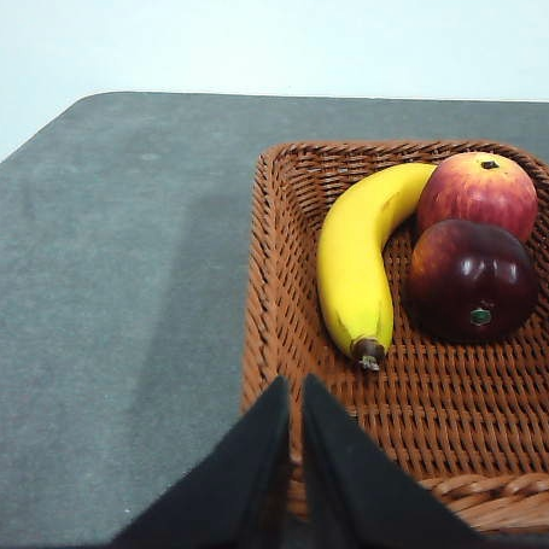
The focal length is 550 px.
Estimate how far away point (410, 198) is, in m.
0.37
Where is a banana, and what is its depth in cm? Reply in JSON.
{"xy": [357, 226], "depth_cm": 32.1}
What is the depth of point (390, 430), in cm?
24.8
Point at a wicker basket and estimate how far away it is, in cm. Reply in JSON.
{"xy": [537, 431], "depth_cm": 24.9}
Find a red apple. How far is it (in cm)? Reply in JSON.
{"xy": [482, 187], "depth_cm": 31.7}
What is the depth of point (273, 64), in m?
0.70
